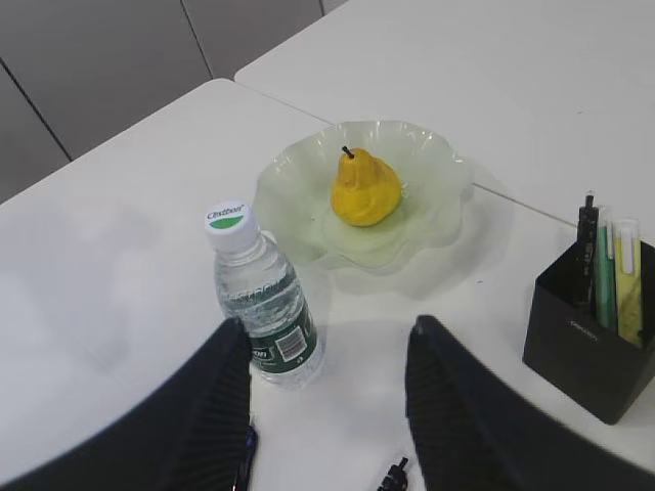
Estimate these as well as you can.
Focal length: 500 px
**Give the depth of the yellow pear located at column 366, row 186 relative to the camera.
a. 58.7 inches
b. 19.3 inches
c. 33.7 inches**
b. 19.3 inches

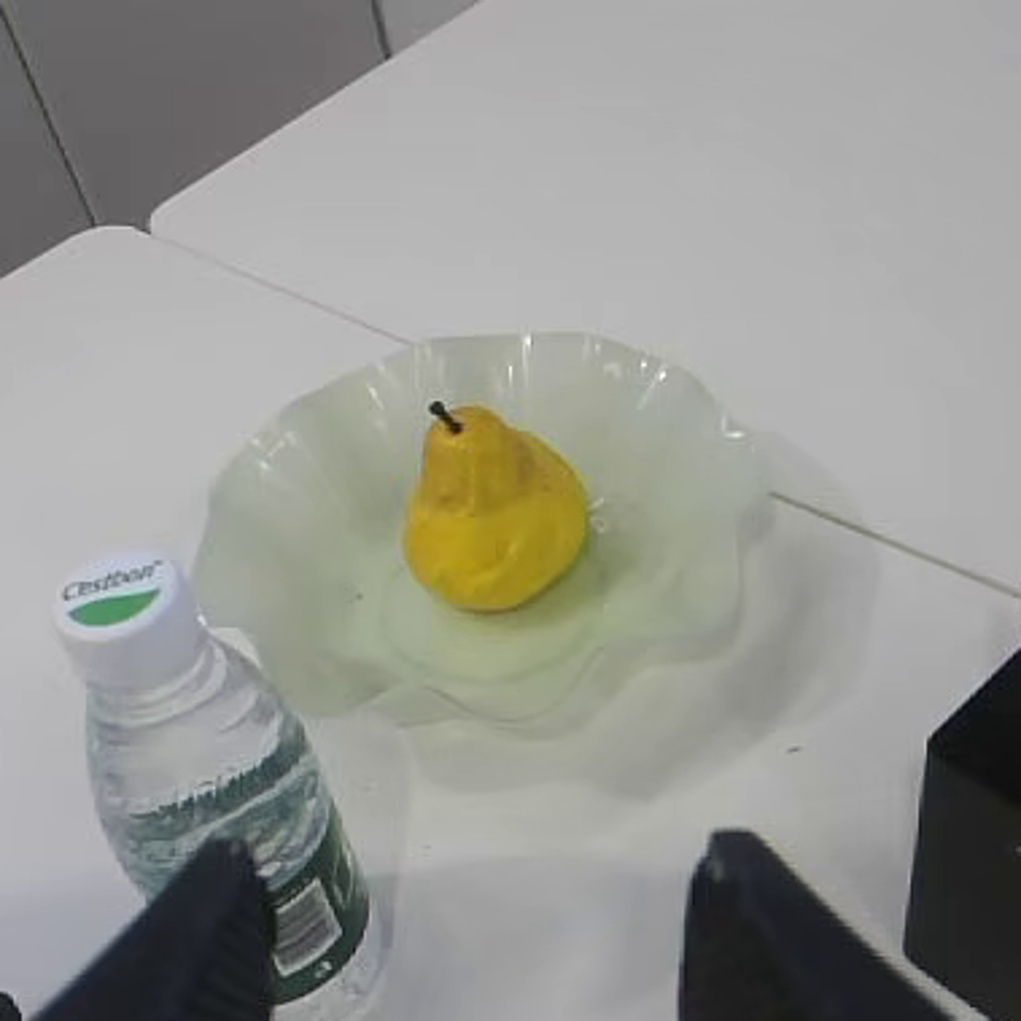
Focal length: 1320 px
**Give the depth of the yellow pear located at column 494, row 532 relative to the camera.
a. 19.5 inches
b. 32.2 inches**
a. 19.5 inches

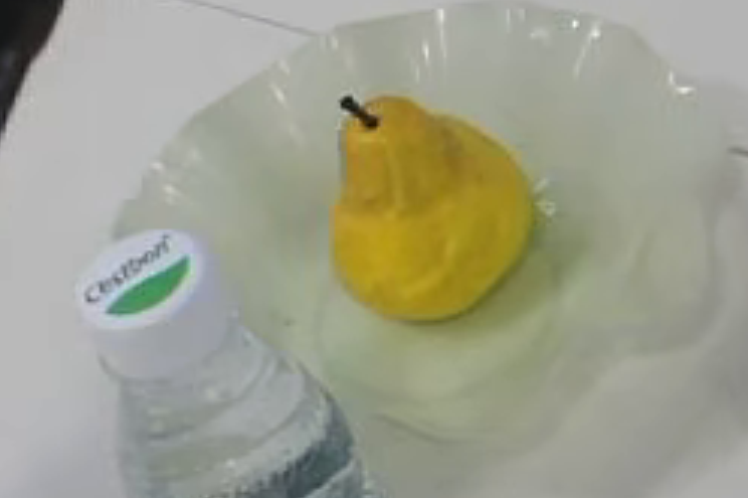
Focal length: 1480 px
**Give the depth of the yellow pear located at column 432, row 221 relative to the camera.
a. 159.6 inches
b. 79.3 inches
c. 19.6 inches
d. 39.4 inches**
c. 19.6 inches

